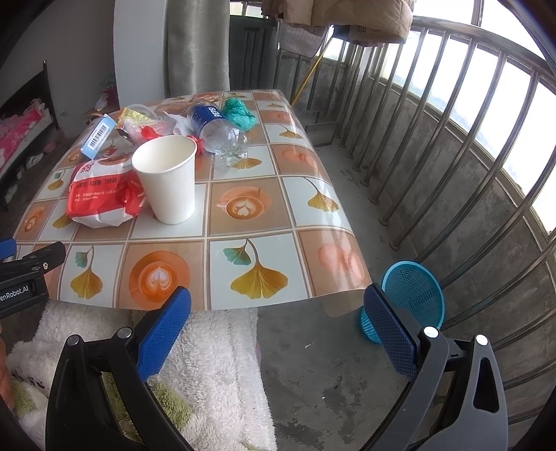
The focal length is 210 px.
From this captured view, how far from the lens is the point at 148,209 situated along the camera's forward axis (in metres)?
0.239

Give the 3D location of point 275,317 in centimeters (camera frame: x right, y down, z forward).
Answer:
(-0.2, 28.1, 64.1)

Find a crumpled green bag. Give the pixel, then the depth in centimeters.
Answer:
[238,111], 35.3 centimeters

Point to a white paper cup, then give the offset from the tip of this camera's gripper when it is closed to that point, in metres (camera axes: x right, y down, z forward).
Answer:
[167, 177], offset (-0.098, -0.082, 0.040)

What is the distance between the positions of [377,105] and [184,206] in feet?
4.113

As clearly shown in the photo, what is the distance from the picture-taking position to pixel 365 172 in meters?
1.216

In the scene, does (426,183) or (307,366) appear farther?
(426,183)

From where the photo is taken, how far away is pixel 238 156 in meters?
0.291

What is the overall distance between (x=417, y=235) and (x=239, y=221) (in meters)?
0.936

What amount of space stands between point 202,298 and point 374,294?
5.81 inches

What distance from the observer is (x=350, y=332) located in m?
0.630

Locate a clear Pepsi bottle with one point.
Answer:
(217, 134)

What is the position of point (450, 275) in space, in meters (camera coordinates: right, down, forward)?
(0.597, 0.160, 0.540)

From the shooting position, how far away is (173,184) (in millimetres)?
181

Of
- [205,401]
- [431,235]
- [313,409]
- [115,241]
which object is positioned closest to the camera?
[205,401]

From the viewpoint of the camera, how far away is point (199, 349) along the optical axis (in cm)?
17.3

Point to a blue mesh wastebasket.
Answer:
(410,295)

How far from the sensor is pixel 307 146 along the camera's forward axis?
0.387m

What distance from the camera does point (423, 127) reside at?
0.738 meters

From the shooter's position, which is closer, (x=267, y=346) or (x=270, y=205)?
(x=270, y=205)

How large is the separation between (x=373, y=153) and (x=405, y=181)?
32.1cm
